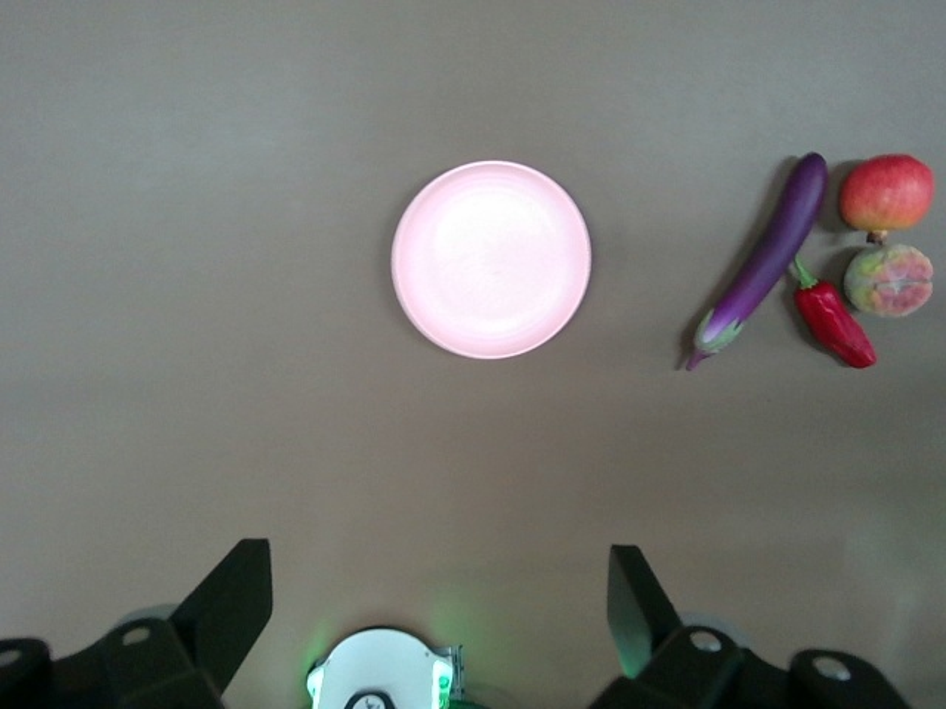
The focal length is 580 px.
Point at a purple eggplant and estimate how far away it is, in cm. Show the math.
Position in the image: (803, 195)
Endpoints: (706, 358), (824, 162)
Span in the image = sqrt((824 - 706)^2 + (358 - 162)^2) = 229 px
Physical span: about 22.5 cm
Depth = focal length * physical span / span in the image = 580 * 22.5 / 229 = 57.0 cm
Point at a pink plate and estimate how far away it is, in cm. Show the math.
Position in the image: (491, 259)
Endpoints: (392, 259), (590, 259)
Span in the image = 590 - 392 = 198 px
Physical span: about 19.9 cm
Depth = focal length * physical span / span in the image = 580 * 19.9 / 198 = 58.3 cm
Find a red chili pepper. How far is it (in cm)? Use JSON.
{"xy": [819, 302], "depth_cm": 60.5}
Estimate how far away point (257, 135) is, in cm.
54.8
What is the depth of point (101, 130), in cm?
53.7
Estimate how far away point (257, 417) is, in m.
0.634
